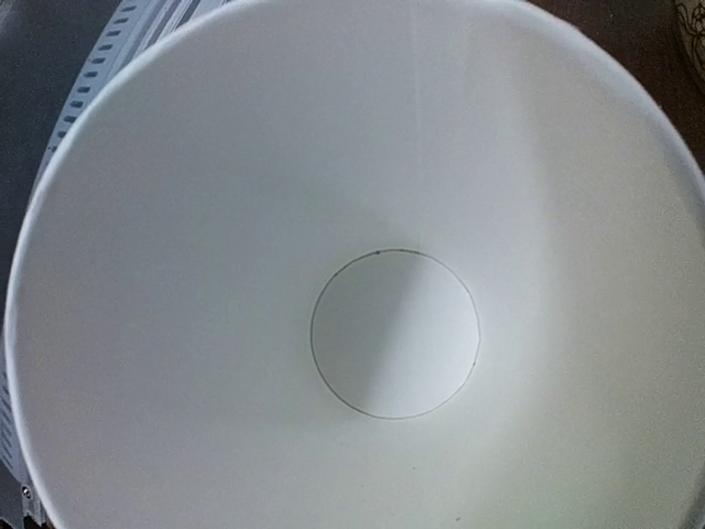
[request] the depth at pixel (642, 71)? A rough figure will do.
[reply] Roughly 12 cm
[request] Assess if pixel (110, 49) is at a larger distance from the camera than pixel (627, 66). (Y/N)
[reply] Y
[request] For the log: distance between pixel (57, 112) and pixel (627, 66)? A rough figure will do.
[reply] Roughly 34 cm
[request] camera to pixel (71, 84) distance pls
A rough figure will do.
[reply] Roughly 19 cm
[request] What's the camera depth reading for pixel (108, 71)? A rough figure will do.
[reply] Roughly 18 cm
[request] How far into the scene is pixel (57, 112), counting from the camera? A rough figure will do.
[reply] Roughly 19 cm
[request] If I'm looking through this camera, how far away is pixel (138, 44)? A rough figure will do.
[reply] Roughly 18 cm
